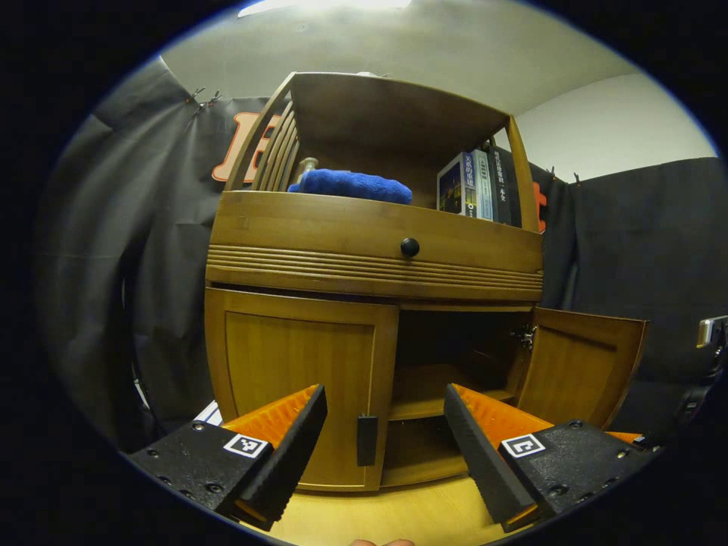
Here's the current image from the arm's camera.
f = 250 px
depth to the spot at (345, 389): 30 centimeters
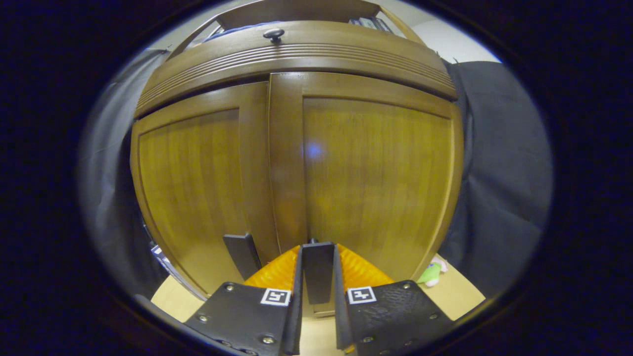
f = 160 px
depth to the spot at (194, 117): 13 centimeters
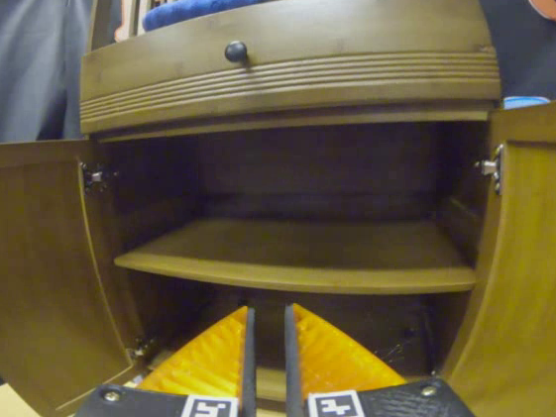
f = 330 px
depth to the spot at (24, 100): 62 centimeters
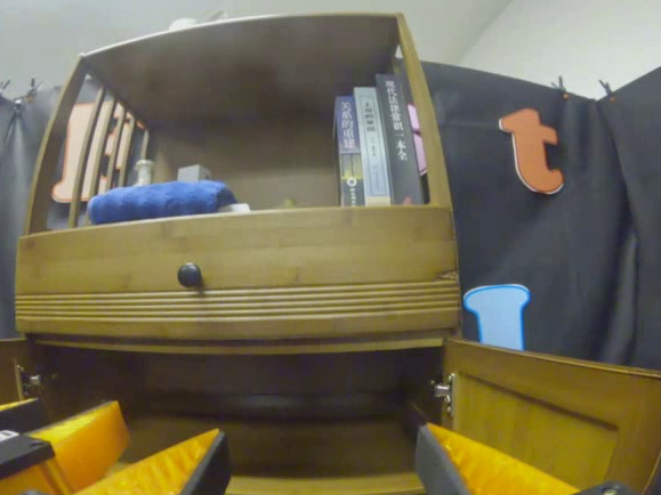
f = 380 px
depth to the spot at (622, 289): 77 centimeters
